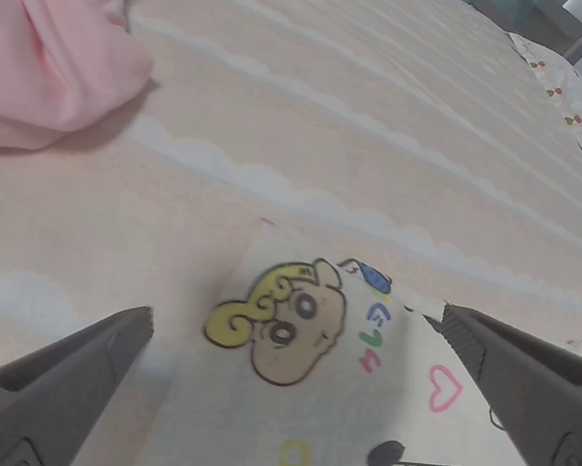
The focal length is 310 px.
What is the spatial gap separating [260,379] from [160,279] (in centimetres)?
4.6

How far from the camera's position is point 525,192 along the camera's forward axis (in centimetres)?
26.2

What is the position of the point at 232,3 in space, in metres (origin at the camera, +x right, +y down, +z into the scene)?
(-0.045, -0.167, 0.186)

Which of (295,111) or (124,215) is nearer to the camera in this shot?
(124,215)

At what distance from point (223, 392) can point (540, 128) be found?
1.917ft

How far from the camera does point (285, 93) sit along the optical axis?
0.546ft

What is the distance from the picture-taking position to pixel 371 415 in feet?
0.366

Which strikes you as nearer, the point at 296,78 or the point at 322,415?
the point at 322,415

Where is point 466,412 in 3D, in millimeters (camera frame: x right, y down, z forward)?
(81, 89, 130)

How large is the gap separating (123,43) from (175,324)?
0.107m

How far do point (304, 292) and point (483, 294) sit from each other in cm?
12.2

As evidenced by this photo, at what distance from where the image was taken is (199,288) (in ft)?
0.352

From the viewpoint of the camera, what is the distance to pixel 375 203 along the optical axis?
0.161m

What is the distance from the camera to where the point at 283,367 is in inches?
4.09

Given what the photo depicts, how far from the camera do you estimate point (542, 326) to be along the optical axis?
0.604ft

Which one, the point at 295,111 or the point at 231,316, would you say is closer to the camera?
the point at 231,316

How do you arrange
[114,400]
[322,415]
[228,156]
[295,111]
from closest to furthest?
[114,400] → [322,415] → [228,156] → [295,111]

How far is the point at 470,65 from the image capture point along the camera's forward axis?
37.6cm

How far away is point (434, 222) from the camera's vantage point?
17.6 cm

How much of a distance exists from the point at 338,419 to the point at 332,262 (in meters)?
0.058

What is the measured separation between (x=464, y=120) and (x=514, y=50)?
73.1cm

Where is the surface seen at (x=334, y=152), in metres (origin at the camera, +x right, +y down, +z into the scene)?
(0.024, -0.043, 0.164)

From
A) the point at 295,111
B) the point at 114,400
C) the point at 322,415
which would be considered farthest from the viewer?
the point at 295,111
